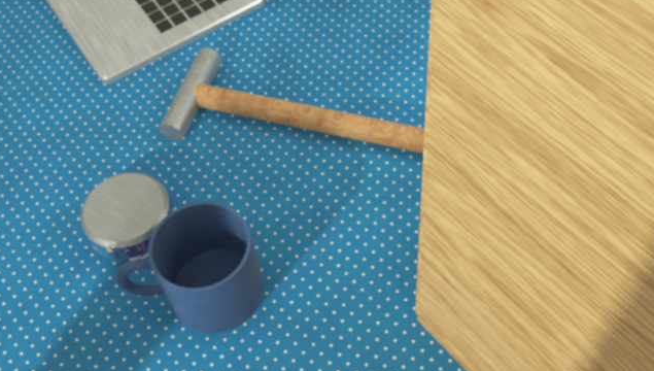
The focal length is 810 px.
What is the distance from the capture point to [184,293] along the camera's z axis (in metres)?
0.661

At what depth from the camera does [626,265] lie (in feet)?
1.317

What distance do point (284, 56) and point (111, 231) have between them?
288 millimetres

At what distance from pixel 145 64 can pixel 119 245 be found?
0.253 m

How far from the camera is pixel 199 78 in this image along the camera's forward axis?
2.836 ft

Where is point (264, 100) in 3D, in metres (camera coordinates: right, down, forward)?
(-0.065, -0.088, 0.840)

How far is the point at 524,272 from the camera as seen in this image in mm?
496

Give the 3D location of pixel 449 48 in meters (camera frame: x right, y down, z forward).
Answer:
(0.063, -0.071, 0.420)

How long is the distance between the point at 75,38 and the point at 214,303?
0.415 m

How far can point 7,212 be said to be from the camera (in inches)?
32.06

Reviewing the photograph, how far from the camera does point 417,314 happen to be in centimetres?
71.0

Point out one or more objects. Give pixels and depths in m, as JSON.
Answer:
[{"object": "can", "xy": [125, 214], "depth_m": 0.761}, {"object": "mug", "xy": [202, 261], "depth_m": 0.763}, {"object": "hammer", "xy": [275, 110], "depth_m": 0.834}]

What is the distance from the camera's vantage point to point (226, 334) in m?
0.724

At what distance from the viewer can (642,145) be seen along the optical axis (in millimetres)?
341
